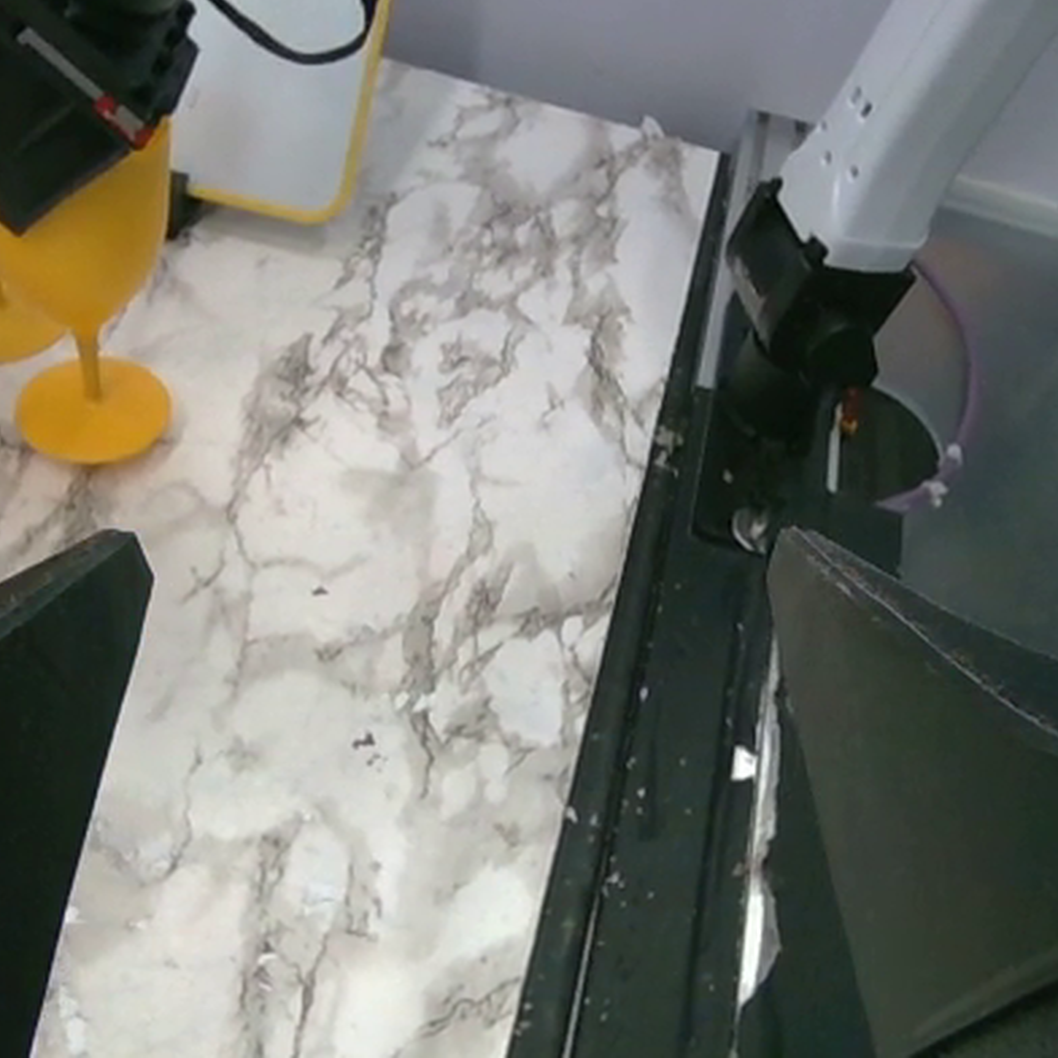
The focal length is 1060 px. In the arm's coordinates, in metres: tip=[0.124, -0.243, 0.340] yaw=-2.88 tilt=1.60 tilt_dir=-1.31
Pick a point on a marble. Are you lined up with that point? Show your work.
Marble: pixel (379, 511)
Where the gripper would land, going straight down: (368, 1056)
Gap right in the picture ≈ -0.014 m
Gap up in the picture ≈ 0.247 m
Picture right, in the arm's axes = (cos(yaw), sin(yaw)) = (cos(-2.88), sin(-2.88)) = (-0.966, -0.259)
Picture up, in the arm's axes = (-sin(yaw), cos(yaw)) = (0.259, -0.966)
Move = gap right × picture right + gap up × picture up = -0.014 × (-0.966, -0.259) + 0.247 × (0.259, -0.966) = (0.077, -0.235) m
Target = tip + move = (0.124, -0.243) + (0.077, -0.235) = (0.201, -0.478) m
Length of the move = √(0.077² + (-0.235)²) = 0.247 m
Lined up (within 0.02 m)? 0.247 ≥ 0.02, so no
